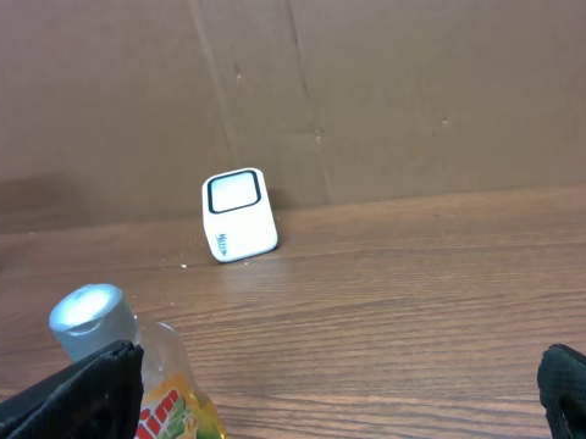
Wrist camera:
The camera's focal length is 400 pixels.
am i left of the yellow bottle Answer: no
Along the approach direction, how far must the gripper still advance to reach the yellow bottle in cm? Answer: around 6.9 centimetres
